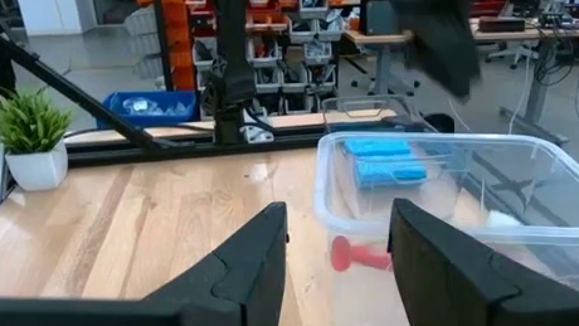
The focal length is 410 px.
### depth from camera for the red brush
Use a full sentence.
In camera coordinates, the red brush has a depth of 0.357 m.

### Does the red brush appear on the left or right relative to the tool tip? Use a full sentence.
In this image, the red brush sits on the gripper's right.

